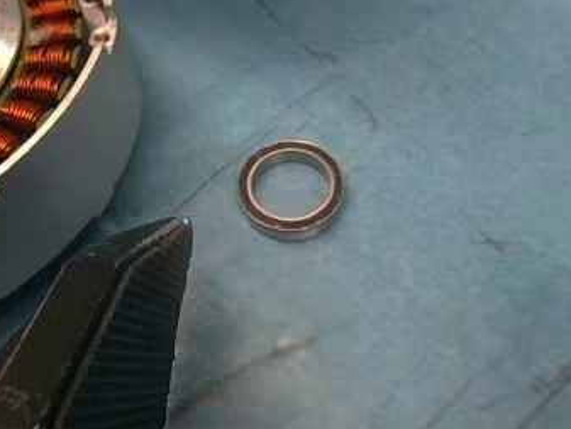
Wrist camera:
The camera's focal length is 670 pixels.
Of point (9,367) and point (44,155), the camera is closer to point (9,367).
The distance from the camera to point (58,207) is eleven centimetres.
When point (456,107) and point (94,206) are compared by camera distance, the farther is point (456,107).
